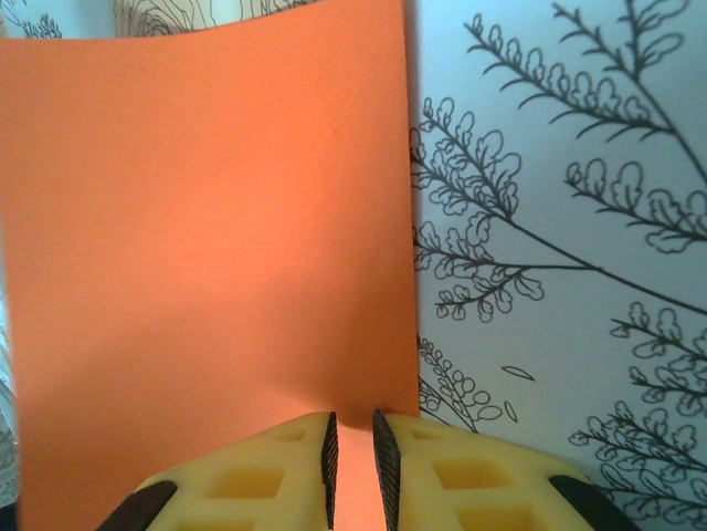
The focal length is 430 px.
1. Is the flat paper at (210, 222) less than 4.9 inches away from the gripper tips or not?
yes
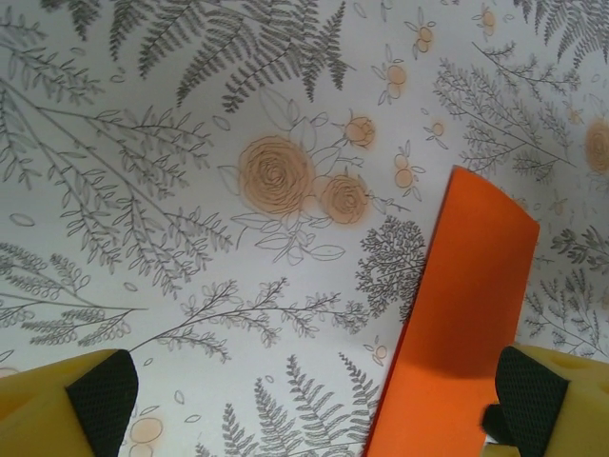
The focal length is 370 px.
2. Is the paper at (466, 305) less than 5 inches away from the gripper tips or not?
no
